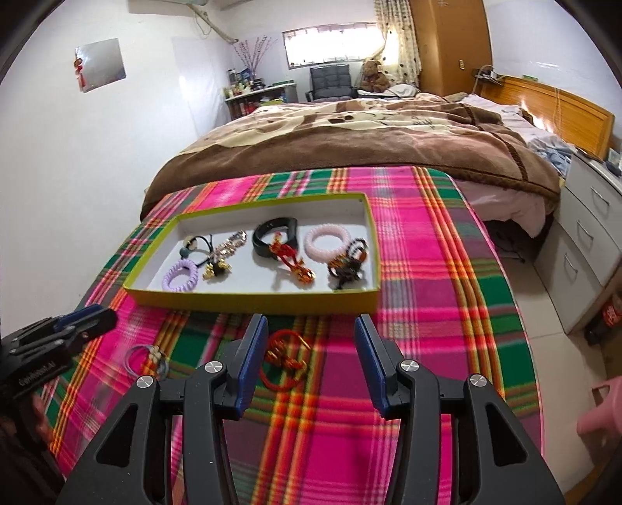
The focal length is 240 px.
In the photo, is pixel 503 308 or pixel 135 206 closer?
pixel 503 308

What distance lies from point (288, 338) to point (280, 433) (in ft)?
0.254

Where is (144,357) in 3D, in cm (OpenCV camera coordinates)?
(-16.6, 9.7, 18.5)

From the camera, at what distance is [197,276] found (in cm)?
25.1

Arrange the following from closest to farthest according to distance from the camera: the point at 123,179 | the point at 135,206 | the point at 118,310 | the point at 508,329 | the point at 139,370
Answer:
the point at 508,329 → the point at 139,370 → the point at 118,310 → the point at 123,179 → the point at 135,206

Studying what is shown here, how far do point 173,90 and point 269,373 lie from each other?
226.4 centimetres

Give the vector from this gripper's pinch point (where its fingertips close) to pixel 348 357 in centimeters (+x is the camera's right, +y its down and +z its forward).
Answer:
(2.9, 3.6, 3.8)

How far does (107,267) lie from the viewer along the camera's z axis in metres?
0.315

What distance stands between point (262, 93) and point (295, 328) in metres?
2.850

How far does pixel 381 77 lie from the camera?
6.314ft

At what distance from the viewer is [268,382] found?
0.524 ft

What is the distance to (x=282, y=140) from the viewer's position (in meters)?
0.777

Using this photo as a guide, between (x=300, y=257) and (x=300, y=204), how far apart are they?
92mm

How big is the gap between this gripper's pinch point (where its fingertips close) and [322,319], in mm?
68

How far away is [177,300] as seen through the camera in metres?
0.210

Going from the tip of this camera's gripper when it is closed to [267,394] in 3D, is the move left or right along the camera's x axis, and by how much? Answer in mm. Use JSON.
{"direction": "left", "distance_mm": 31}

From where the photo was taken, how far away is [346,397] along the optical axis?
5.69 inches

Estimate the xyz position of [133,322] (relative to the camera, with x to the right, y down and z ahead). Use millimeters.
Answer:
(-207, 72, 221)

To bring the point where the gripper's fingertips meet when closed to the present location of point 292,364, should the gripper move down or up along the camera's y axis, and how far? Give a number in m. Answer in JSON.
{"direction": "down", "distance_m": 0.038}

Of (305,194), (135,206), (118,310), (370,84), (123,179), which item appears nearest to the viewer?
(118,310)

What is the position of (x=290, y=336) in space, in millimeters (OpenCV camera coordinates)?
(-15, 62, 188)

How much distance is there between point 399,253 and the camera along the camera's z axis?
0.773 ft

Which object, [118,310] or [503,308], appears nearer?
[503,308]

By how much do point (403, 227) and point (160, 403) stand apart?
10.85 inches

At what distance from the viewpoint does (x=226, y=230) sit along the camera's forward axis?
0.318 metres

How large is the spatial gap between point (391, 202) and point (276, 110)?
57.96 inches

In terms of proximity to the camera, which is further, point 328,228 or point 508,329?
point 328,228
